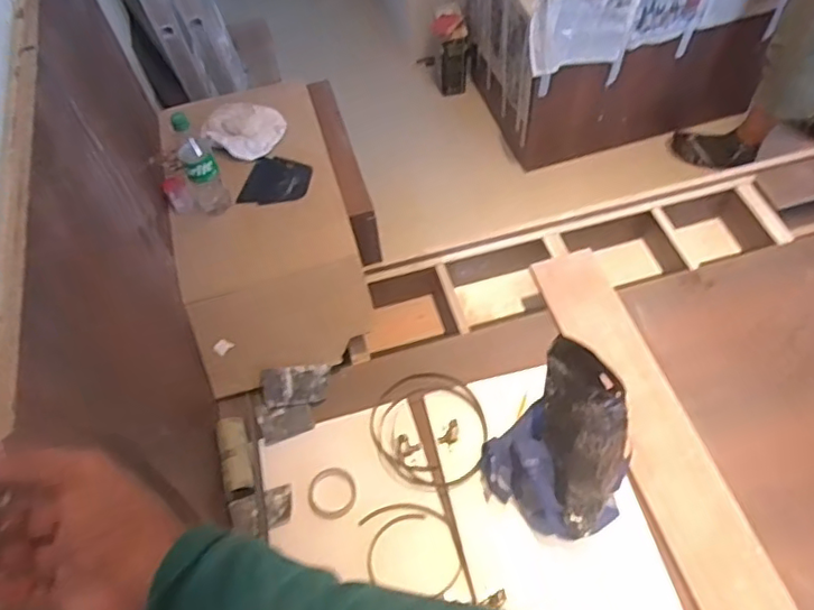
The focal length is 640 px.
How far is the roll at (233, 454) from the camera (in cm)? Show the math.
Endpoints: (227, 417), (240, 497)
Physical size ≈ 14.9 cm
Size in the image = √((240 - 227)² + (497 - 417)²) = 81 px
Distance = focal length · physical size / size in the image = 640 · 14.9 / 81 = 117.7 cm
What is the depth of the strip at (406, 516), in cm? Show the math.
Endpoints: (365, 563), (461, 563)
Physical size ≈ 16.5 cm
Size in the image = 461 - 365 = 96 px
Distance = focal length · physical size / size in the image = 640 · 16.5 / 96 = 110.0 cm
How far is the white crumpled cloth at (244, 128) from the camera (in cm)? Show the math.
Endpoints: (201, 132), (286, 132)
Physical size ≈ 18.9 cm
Size in the image = 286 - 201 = 85 px
Distance = focal length · physical size / size in the image = 640 · 18.9 / 85 = 142.3 cm
